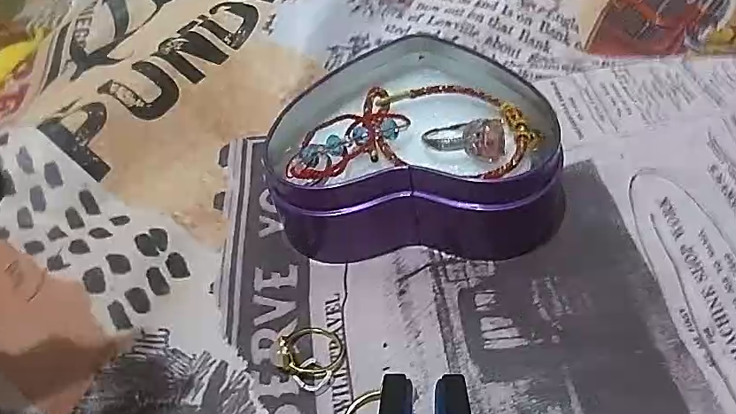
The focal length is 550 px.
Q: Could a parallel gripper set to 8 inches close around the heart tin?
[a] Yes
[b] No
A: a
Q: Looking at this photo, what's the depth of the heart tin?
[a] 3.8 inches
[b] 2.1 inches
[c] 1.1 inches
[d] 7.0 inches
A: d
